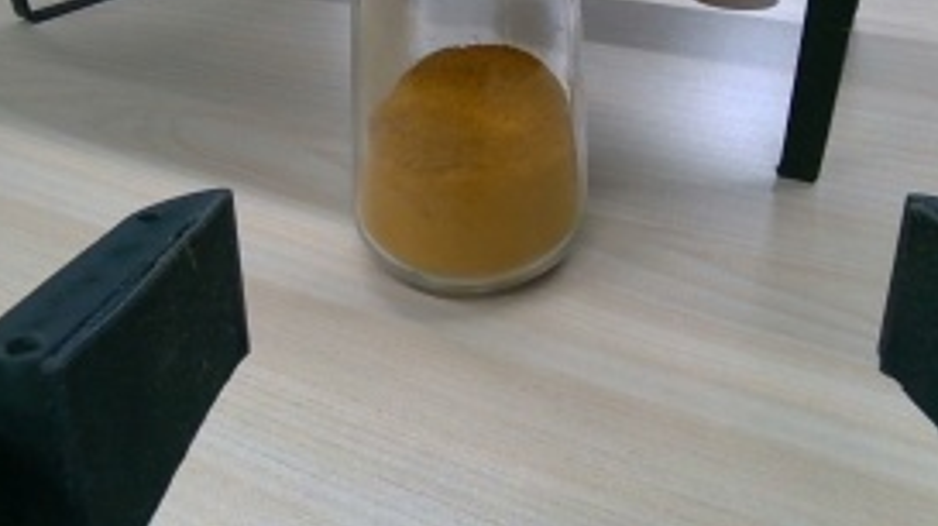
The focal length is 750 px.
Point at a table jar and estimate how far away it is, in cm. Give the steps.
Pixel: (469, 18)
Opposite edges: (352, 27), (578, 27)
Apparent span = 578 - 352 = 226 px
Physical span ≈ 6.5 cm
Depth = focal length × physical span / apparent span = 750 × 6.5 / 226 = 21.6 cm
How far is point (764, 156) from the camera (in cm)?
31.3
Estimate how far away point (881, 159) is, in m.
0.311
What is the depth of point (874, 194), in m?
0.288
